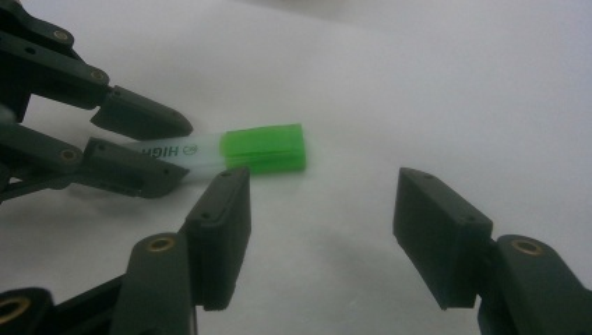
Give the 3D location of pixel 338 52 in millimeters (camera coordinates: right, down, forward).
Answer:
(30, -80, 211)

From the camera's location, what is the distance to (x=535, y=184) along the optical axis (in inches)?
5.83

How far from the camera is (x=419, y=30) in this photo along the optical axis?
220 mm

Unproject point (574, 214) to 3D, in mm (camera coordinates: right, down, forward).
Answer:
(129, 22, 139)

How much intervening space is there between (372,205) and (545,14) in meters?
0.209

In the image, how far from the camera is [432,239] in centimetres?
7.7

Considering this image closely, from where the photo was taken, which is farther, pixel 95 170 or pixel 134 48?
pixel 134 48

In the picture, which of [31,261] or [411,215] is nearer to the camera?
[411,215]

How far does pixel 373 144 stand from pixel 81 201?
15.9 cm

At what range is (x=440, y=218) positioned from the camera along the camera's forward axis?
74 mm

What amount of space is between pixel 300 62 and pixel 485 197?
0.138m

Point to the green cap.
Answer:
(263, 148)

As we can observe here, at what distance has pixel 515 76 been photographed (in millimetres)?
189

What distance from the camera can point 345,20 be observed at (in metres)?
0.231

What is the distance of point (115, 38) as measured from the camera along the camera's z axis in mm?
237

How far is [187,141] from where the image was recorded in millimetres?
156

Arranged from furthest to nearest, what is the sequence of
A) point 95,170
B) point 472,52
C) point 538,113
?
1. point 472,52
2. point 538,113
3. point 95,170

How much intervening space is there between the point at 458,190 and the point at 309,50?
0.134 meters
